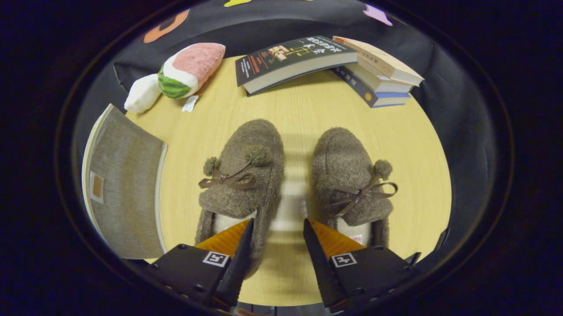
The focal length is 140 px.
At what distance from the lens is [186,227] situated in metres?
0.156

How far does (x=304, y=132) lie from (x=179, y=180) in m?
0.234

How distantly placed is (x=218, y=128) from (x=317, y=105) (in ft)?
0.636

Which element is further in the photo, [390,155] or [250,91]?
[250,91]

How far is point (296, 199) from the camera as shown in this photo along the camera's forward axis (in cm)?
18.3

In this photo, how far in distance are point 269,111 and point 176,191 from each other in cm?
23.6

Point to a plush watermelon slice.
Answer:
(187,70)

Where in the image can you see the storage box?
[122,184]

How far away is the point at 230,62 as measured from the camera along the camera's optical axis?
346 millimetres

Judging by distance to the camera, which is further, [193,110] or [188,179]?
[193,110]

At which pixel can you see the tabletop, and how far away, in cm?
[299,105], 25.5 cm

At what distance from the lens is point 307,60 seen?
20.0 centimetres

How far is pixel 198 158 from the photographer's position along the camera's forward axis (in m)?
0.205

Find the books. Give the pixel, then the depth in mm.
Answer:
(326, 62), 206 mm

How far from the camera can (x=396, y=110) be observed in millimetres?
268

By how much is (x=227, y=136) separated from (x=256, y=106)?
90 mm

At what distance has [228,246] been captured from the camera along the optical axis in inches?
3.16

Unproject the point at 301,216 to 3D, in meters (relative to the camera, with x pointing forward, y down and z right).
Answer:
(0.174, 0.086, 0.022)

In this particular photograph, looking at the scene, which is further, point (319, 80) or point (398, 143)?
point (319, 80)

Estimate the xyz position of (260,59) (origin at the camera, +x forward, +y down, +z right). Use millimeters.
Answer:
(241, -269, -59)

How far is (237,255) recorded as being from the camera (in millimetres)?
71
